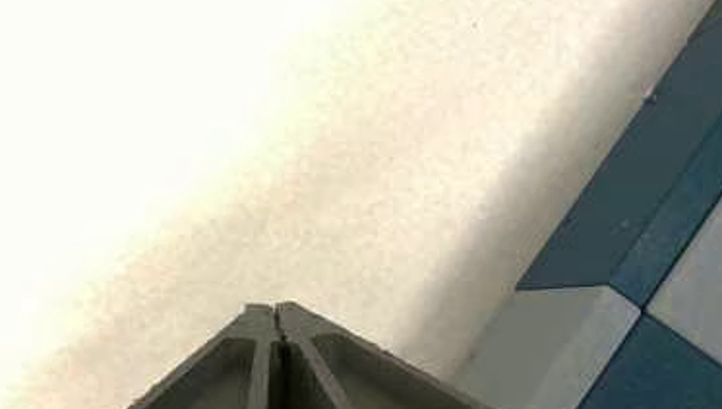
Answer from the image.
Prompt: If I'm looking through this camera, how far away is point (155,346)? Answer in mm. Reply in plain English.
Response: The z-distance from the camera to point (155,346) is 279 mm.

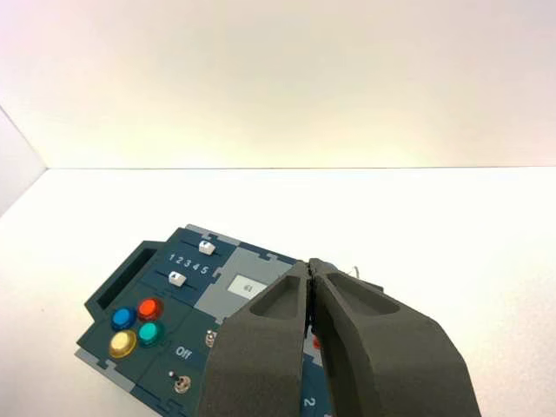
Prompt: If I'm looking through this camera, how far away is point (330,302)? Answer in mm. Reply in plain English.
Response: The z-distance from the camera to point (330,302) is 104 mm.

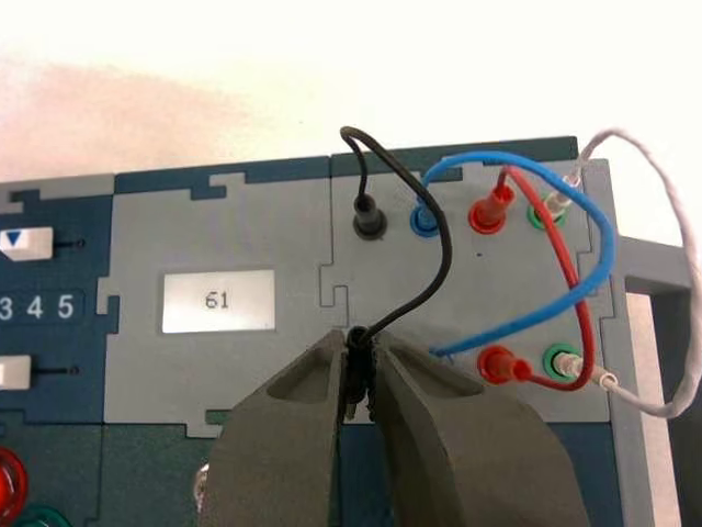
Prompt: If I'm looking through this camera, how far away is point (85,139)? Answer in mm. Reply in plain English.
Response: The z-distance from the camera to point (85,139) is 316 mm.

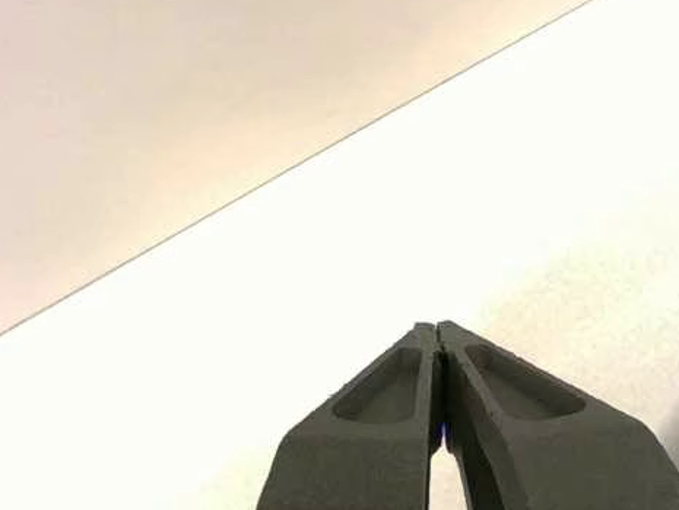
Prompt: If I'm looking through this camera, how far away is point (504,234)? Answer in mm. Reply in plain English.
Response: The z-distance from the camera to point (504,234) is 360 mm.

